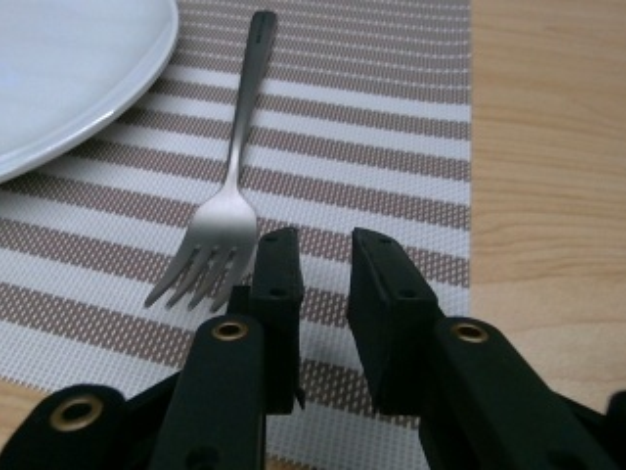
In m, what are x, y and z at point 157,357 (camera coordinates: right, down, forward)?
(-0.044, 0.035, 0.117)

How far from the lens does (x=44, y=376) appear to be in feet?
0.369

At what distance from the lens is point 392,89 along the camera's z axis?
0.632ft

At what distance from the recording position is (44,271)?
131 mm

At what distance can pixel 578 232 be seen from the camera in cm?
15.1

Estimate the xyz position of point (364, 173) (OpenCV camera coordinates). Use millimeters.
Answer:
(19, -23, 162)

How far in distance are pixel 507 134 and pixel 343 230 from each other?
8.6cm

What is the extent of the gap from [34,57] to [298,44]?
0.127 meters

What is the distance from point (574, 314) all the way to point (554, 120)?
93 millimetres

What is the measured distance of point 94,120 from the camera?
147 millimetres

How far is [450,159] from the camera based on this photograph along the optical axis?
0.551 feet

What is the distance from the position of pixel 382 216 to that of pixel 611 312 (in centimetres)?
7.4

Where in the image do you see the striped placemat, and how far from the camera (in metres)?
(362, 118), 0.180 metres

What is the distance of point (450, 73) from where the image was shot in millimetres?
201

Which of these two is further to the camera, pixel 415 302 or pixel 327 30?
pixel 327 30

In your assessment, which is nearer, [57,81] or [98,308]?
[98,308]

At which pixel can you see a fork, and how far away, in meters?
(233, 177), 0.157 meters

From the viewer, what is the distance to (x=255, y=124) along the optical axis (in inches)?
6.93

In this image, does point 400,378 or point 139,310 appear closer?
point 400,378
